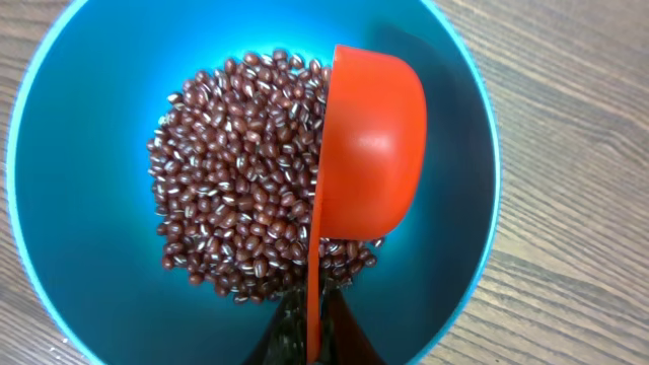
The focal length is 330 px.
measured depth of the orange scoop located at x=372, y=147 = 0.100 m.
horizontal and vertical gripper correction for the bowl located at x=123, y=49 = Left by 0.079 m; up by 0.065 m.
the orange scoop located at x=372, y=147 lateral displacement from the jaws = Right by 0.016 m.
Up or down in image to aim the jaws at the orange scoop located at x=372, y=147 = Up.
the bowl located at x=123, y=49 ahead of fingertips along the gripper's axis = 0.066 m.
